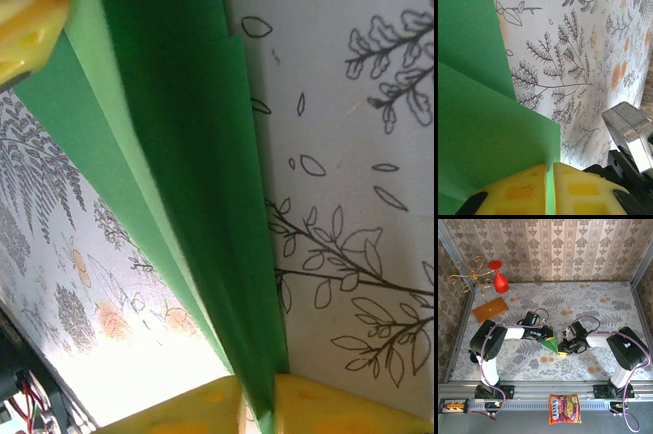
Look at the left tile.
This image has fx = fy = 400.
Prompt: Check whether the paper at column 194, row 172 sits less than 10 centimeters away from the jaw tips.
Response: yes

